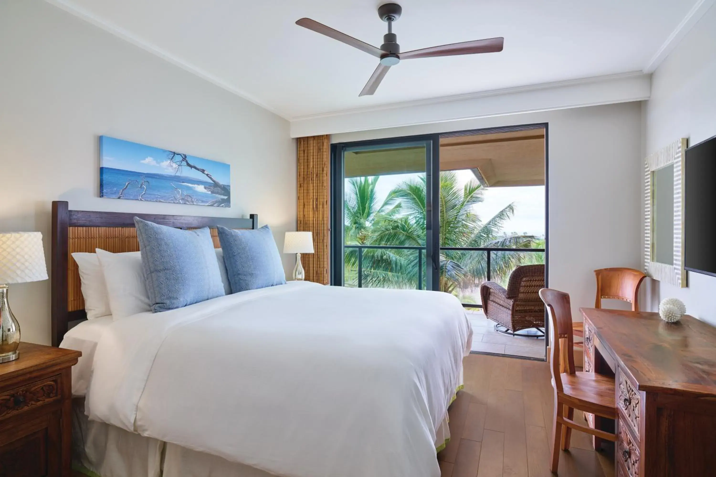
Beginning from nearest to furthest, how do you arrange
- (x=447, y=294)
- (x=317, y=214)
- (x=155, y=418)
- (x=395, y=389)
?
(x=395, y=389), (x=155, y=418), (x=447, y=294), (x=317, y=214)

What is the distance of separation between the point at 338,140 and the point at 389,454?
12.7 feet

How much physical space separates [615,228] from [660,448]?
2774mm

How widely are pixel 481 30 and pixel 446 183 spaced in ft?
12.9

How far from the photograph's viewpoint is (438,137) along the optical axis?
4.23 m

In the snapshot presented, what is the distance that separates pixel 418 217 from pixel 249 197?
186cm

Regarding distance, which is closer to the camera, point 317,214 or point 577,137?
point 577,137

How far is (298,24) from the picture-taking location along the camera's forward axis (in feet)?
6.73

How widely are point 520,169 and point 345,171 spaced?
10.4 feet

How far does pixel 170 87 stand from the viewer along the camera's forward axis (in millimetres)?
2992

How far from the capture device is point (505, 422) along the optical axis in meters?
2.56

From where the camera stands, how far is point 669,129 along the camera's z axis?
2811mm

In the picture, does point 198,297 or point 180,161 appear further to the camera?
point 180,161

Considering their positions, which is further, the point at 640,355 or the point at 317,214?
the point at 317,214

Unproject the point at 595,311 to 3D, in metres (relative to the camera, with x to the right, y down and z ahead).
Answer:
(1.53, 0.47, 2.47)

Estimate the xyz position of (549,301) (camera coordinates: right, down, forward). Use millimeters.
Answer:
(1047, 344, 2096)

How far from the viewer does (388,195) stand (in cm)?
448

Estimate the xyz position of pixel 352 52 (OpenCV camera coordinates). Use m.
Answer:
(-0.04, -1.38, 2.84)

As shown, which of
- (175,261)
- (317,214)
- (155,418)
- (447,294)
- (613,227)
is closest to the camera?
(155,418)

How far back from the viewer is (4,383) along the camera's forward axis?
5.07 ft

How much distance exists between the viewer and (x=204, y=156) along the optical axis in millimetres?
3326

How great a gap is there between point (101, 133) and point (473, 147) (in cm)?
474

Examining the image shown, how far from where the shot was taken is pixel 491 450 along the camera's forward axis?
222 centimetres
